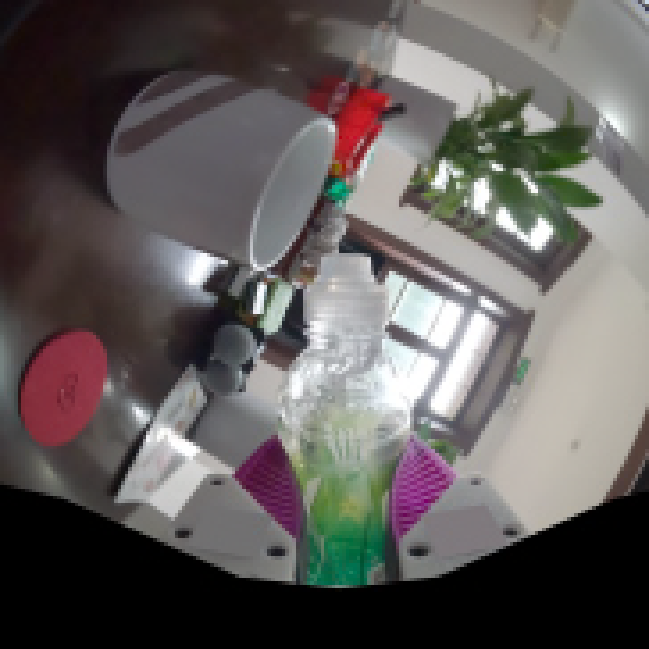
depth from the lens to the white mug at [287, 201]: 6.7in
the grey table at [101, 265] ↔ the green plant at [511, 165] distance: 23.7in
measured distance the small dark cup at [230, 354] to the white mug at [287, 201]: 9.5in
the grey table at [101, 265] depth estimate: 5.5in
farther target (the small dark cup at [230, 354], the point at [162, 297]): The small dark cup at [230, 354]
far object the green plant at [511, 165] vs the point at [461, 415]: The point at [461, 415]
